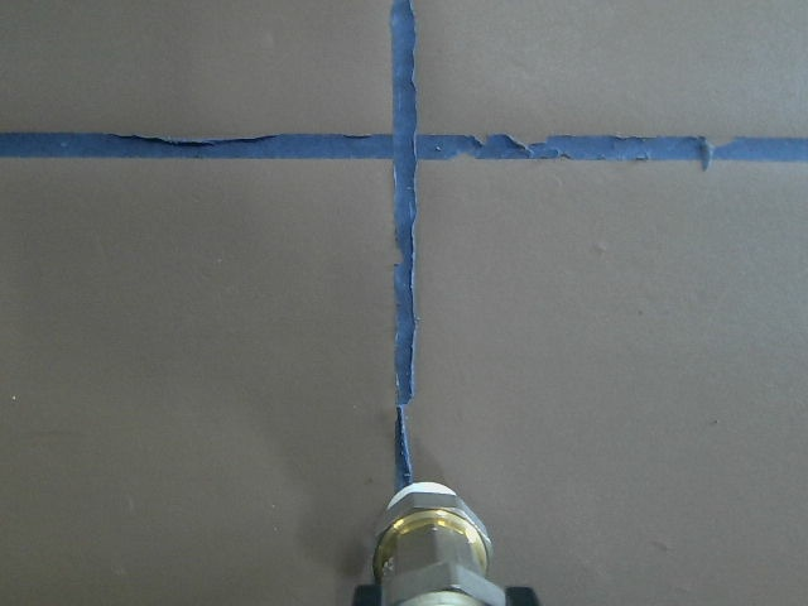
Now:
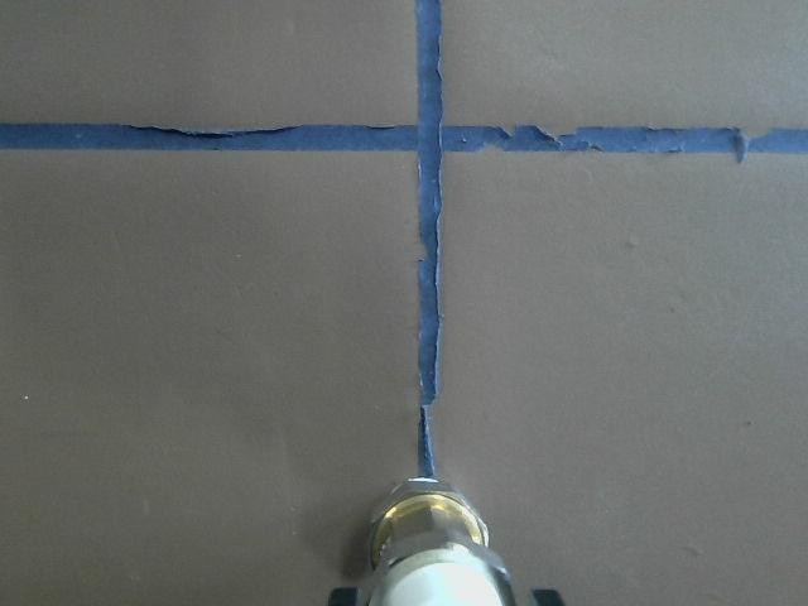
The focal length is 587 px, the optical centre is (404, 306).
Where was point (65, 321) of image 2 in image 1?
[50, 324]
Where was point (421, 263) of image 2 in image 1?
[396, 267]
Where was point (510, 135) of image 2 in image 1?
[482, 144]
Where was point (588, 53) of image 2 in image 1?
[558, 65]
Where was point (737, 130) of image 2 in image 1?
[702, 139]
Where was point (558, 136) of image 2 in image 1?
[529, 145]
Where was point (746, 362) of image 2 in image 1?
[712, 363]
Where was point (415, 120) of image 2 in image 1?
[391, 129]
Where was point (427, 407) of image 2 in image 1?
[403, 406]
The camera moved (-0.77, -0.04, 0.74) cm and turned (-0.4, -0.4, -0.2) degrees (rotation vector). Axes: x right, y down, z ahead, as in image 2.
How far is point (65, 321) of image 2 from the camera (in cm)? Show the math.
Match in image 1: (50, 324)
Lens distortion: small
Corrected for the turn = (50, 324) rotated by (0.4, 0.4, 0.2) degrees = (56, 319)
Disparity in x = 56 - 65 = -9 px, too small to triangulate
Estimated depth ≈ 22.7 cm
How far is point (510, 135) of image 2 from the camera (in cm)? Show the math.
Match in image 1: (482, 144)
Lens distortion: small
Corrected for the turn = (482, 144) rotated by (0.4, 0.4, 0.2) degrees = (487, 140)
Disparity in x = 487 - 510 = -23 px
Pixels from centre = 487 - 404 = 83 px
Depth = (focal length × move right - pixels from centre × move ahead) / disparity = (587 × (-0.77) - 83 × 0.74) / (-23) = (-451.99 - 61.42) / (-23) = -513.41 / (-23) = 22.3 cm
